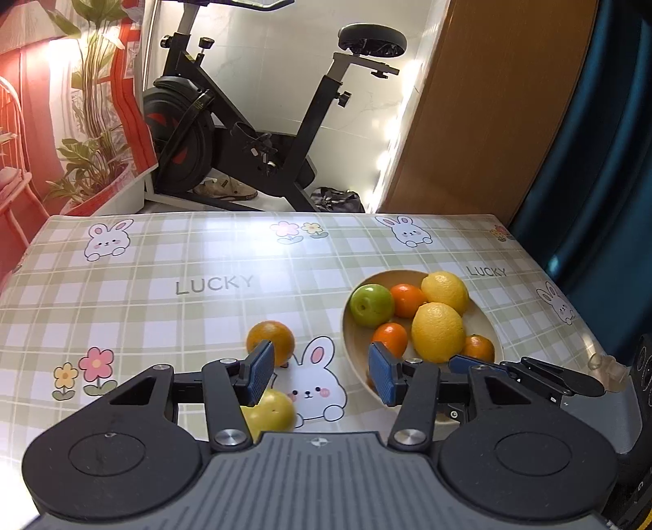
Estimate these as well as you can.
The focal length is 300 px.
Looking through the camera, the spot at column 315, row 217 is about 443 millimetres away.
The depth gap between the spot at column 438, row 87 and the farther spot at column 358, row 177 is 739 millimetres.
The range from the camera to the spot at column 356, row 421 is 237 millimetres.
